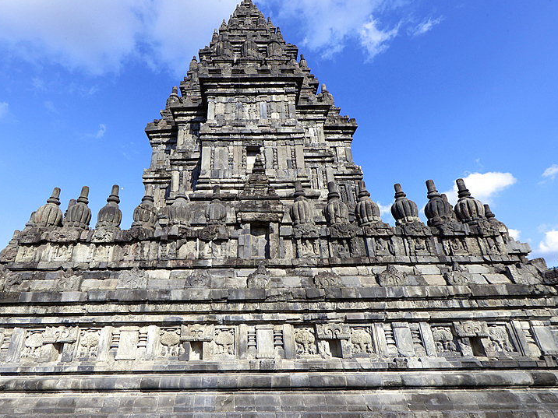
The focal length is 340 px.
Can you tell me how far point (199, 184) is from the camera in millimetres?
15516

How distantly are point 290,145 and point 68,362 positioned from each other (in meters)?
12.8

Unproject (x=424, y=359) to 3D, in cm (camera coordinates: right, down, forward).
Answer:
(322, 336, 829)

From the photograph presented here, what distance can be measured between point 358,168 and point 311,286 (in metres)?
13.3

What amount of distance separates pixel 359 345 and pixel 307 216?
364 cm

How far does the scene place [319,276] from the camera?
901cm

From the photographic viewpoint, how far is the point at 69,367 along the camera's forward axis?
24.6 ft

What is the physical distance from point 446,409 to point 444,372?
0.83 m

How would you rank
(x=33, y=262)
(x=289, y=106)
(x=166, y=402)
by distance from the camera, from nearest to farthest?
(x=166, y=402)
(x=33, y=262)
(x=289, y=106)

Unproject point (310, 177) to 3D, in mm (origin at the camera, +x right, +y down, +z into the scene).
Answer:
(1549, -1651, 17969)

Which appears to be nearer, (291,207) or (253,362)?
(253,362)

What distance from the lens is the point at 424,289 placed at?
8832mm

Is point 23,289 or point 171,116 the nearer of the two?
point 23,289

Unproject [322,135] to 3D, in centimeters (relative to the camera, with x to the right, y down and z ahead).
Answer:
(249, -447, 2077)

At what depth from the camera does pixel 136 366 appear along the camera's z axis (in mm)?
7708

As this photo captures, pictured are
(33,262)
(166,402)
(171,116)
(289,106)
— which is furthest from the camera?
(171,116)

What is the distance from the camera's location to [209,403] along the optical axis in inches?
285

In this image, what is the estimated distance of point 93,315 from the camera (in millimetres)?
8010

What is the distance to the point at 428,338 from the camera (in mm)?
8550

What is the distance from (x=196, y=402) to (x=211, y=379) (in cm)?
53

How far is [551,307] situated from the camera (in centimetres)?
900

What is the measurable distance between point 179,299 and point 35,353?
3625mm

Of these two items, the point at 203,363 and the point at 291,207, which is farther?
the point at 291,207
